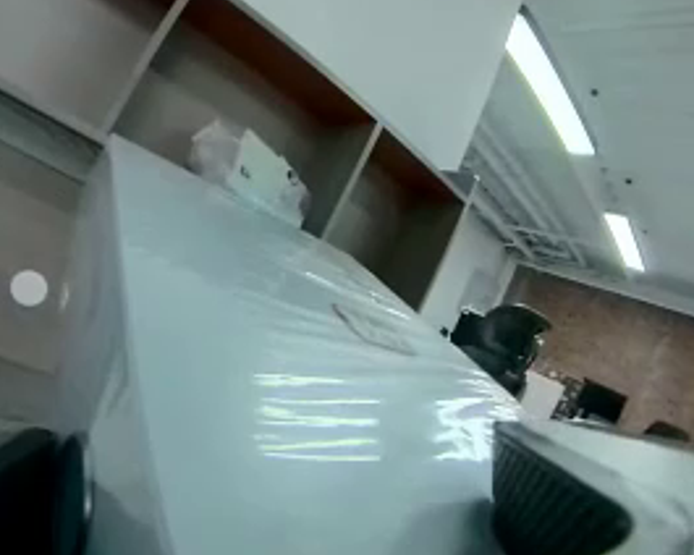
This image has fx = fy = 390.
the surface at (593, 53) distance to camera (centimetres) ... 199.9
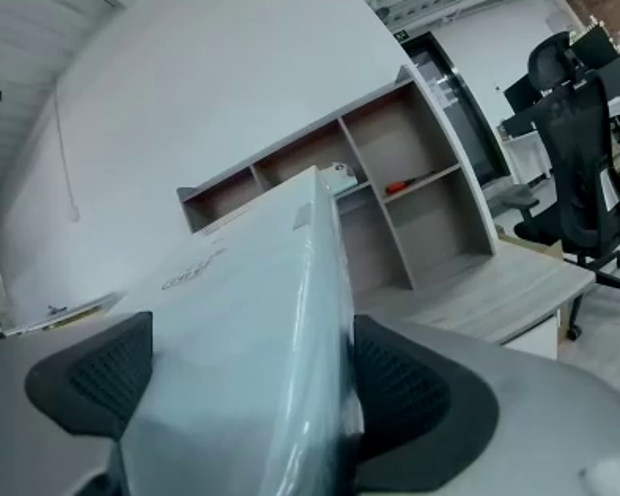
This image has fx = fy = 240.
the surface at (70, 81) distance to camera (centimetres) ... 87.8
